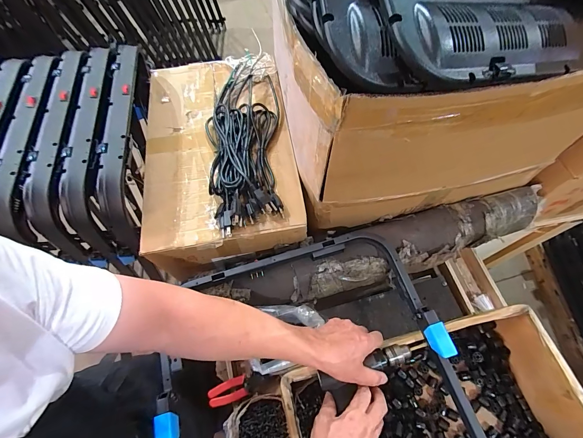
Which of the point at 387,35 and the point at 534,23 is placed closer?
the point at 387,35

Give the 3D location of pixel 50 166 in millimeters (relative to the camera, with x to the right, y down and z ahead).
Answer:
(-445, -97, 552)

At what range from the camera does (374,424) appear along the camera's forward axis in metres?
0.468

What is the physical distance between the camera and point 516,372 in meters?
0.668

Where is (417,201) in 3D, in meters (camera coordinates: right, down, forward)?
(0.278, -0.039, 0.659)

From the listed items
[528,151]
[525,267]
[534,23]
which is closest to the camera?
[534,23]

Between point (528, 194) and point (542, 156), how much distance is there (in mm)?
128

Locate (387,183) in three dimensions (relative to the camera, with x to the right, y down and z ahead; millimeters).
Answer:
(179, -65, 553)

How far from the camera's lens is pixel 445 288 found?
2.642ft

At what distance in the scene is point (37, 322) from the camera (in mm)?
254

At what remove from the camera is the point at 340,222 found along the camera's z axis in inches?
27.38

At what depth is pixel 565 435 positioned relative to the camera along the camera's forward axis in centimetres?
58.3

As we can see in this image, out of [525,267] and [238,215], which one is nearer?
[238,215]

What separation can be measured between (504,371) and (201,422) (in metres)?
0.692

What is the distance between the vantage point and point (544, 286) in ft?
4.675

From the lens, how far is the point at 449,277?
0.795m

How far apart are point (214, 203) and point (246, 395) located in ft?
1.501

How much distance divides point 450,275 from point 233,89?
0.759 metres

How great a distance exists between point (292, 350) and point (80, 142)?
553 mm

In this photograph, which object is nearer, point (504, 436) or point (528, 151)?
point (528, 151)

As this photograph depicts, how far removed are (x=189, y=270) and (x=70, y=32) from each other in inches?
91.24

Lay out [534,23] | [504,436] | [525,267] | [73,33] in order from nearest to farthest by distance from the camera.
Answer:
[534,23], [504,436], [525,267], [73,33]

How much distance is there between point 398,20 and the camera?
32.9 cm
